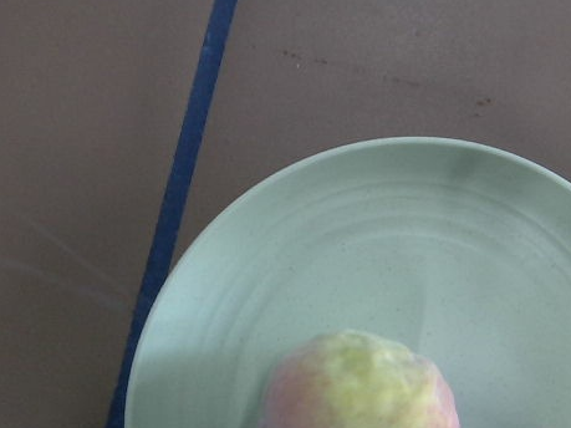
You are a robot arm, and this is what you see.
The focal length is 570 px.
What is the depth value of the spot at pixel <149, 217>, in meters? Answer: 0.260
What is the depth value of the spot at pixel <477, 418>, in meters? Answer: 0.249
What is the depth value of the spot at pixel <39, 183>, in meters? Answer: 0.261
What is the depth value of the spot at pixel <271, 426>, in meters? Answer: 0.207
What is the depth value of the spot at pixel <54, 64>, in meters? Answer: 0.262
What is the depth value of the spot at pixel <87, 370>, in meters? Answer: 0.259
